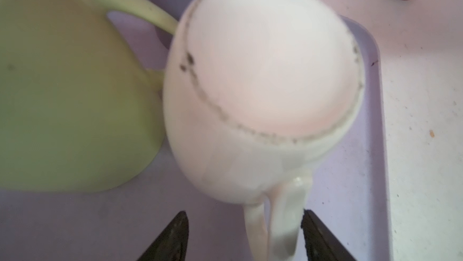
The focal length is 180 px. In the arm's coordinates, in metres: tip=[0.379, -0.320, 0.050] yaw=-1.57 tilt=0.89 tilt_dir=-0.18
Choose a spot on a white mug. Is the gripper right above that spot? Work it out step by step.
White mug: at (264, 79)
Going straight down, the gripper lands at: (233, 218)
Error right in the picture ≈ -0.008 m, after correcting for the viewing angle (in raw pixels, the point is right of the landing spot)
Error up in the picture ≈ 0.039 m
Picture right, in the arm's axes = (cos(yaw), sin(yaw)) = (cos(-1.57), sin(-1.57)) = (0.001, -1.000)
Picture up, in the arm's axes = (-sin(yaw), cos(yaw)) = (1.000, 0.001)
Move = error right * picture right + error up * picture up = -0.008 * (0.001, -1.000) + 0.039 * (1.000, 0.001) = (0.039, 0.008) m
Goal = tip + move = (0.379, -0.320) + (0.039, 0.008) = (0.418, -0.312) m
Length of the move = sqrt(0.039^2 + 0.008^2) = 0.040 m
Lined up (within 0.02 m)? 0.040 >= 0.02, so no
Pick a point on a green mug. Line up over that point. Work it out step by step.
Green mug: at (76, 124)
Going straight down, the gripper lands at: (233, 218)
Error right in the picture ≈ -0.065 m
Error up in the picture ≈ 0.032 m
Picture right, in the arm's axes = (cos(yaw), sin(yaw)) = (cos(-1.57), sin(-1.57)) = (0.001, -1.000)
Picture up, in the arm's axes = (-sin(yaw), cos(yaw)) = (1.000, 0.001)
Move = error right * picture right + error up * picture up = -0.065 * (0.001, -1.000) + 0.032 * (1.000, 0.001) = (0.032, 0.065) m
Goal = tip + move = (0.379, -0.320) + (0.032, 0.065) = (0.411, -0.255) m
Length of the move = sqrt(0.032^2 + 0.065^2) = 0.072 m
Already lined up (within 0.02 m)? 0.072 >= 0.02, so no
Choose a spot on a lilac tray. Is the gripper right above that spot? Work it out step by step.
Lilac tray: at (60, 237)
Going straight down, the gripper lands at: (233, 218)
Error right in the picture ≈ -0.102 m
Error up in the picture ≈ -0.007 m
Picture right, in the arm's axes = (cos(yaw), sin(yaw)) = (cos(-1.57), sin(-1.57)) = (0.001, -1.000)
Picture up, in the arm's axes = (-sin(yaw), cos(yaw)) = (1.000, 0.001)
Move = error right * picture right + error up * picture up = -0.102 * (0.001, -1.000) + (-0.007) * (1.000, 0.001) = (-0.007, 0.102) m
Goal = tip + move = (0.379, -0.320) + (-0.007, 0.102) = (0.372, -0.218) m
Length of the move = sqrt((-0.007)^2 + 0.102^2) = 0.102 m
Lined up (within 0.02 m)? 0.102 >= 0.02, so no
